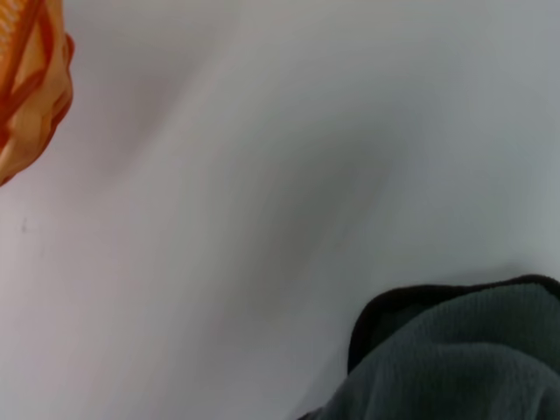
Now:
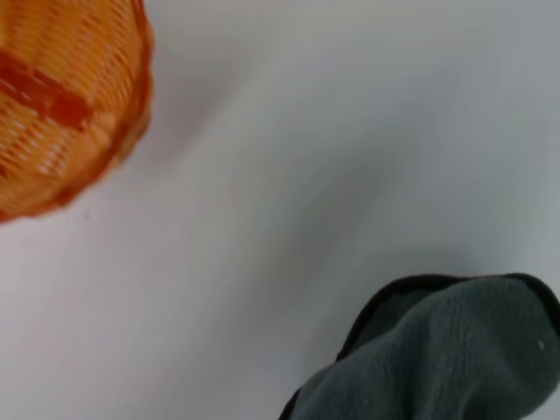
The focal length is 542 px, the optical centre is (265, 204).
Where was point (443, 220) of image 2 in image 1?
[455, 203]
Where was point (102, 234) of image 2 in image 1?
[43, 256]
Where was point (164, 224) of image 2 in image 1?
[117, 238]
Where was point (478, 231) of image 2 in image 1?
[498, 214]
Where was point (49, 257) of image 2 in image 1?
out of view
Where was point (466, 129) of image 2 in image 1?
[473, 93]
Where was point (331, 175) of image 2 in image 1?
[315, 161]
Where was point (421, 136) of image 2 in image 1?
[419, 105]
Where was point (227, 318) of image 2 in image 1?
[203, 347]
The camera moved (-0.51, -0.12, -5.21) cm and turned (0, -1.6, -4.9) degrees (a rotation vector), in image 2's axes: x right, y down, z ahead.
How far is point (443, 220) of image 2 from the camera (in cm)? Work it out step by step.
In image 1: (455, 203)
Lens distortion: small
Without the rotation = (455, 203) rotated by (0, 1.6, 4.9) degrees = (472, 220)
Disparity in x = 472 - 443 = 29 px
Pixels from centre = 472 - 265 = 207 px
Depth = (focal length * move right - pixels from centre * move ahead) / disparity = (542 * (-0.51) - 207 * (-5.21)) / 29 = (-276.42 - (-1078.47)) / 29 = 802.05 / 29 = 27.7 cm
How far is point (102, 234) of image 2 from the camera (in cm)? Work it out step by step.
In image 1: (43, 256)
Lens distortion: small
Without the rotation = (43, 256) rotated by (0, 1.6, 4.9) degrees = (57, 237)
Disparity in x = 57 - 102 = -45 px
Pixels from centre = 57 - 265 = -208 px
Depth = (focal length * move right - pixels from centre * move ahead) / disparity = (542 * (-0.51) - (-208) * (-5.21)) / (-45) = (-276.42 - 1083.68) / (-45) = -1360.1 / (-45) = 30.2 cm
